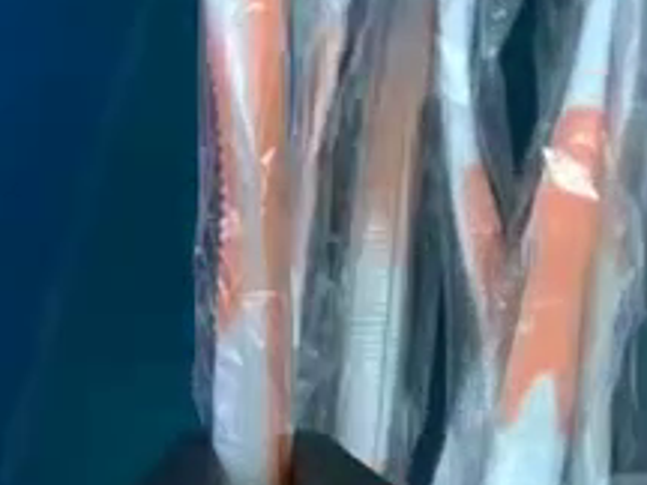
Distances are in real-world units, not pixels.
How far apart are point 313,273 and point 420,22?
0.182 feet

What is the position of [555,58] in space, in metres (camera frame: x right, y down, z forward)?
(0.043, -0.034, 0.195)

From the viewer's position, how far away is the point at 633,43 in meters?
0.19

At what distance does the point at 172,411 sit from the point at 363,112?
0.08 meters

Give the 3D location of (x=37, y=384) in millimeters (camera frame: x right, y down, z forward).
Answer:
(-71, 35, 233)

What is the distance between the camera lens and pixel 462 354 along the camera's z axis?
20.1 centimetres

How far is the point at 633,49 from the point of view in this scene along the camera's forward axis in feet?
0.63

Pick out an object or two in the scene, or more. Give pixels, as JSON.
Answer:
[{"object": "clear wrapper", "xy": [247, 435]}]

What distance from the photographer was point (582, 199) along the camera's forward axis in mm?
189

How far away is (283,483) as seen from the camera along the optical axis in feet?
0.32

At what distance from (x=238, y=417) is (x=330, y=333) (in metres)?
0.11

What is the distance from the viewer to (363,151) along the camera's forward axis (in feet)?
0.69

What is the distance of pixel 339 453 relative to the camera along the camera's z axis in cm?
9.8

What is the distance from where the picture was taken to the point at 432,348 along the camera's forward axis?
0.21m

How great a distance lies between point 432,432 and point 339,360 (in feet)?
0.08
